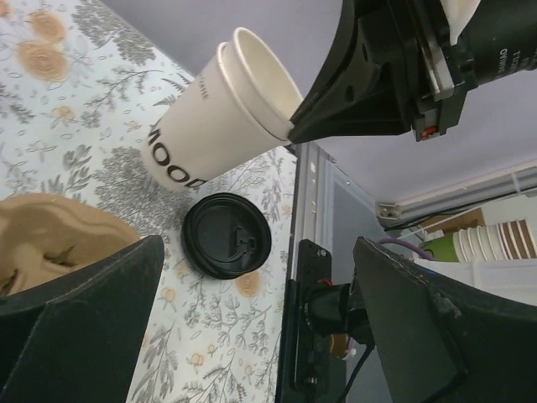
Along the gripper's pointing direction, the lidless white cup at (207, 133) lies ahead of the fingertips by 111 millimetres.
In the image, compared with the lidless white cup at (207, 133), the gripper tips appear lower.
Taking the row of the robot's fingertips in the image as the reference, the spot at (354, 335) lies below it.
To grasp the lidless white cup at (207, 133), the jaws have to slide left.
